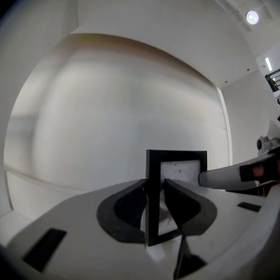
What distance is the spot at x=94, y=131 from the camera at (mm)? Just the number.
183
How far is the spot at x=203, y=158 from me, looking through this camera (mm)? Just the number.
117
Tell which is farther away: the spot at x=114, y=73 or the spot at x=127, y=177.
spot at x=114, y=73
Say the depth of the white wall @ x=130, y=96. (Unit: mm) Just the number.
211
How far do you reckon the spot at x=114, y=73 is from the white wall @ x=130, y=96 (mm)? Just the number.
98
